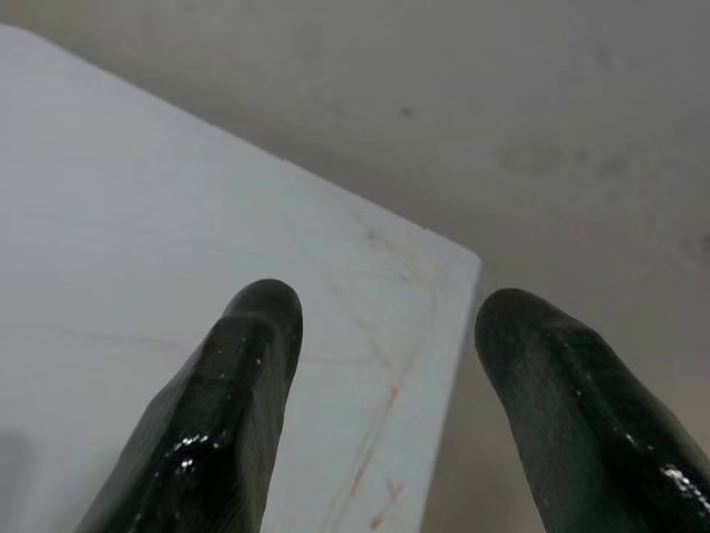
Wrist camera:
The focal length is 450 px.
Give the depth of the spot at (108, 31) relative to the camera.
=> About 90.3 cm.
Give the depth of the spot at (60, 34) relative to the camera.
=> About 91.7 cm.
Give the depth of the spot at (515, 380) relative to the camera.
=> About 8.5 cm.
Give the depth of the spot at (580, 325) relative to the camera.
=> About 7.8 cm.
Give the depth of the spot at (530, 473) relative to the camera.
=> About 7.9 cm.
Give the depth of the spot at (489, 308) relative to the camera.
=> About 10.1 cm.
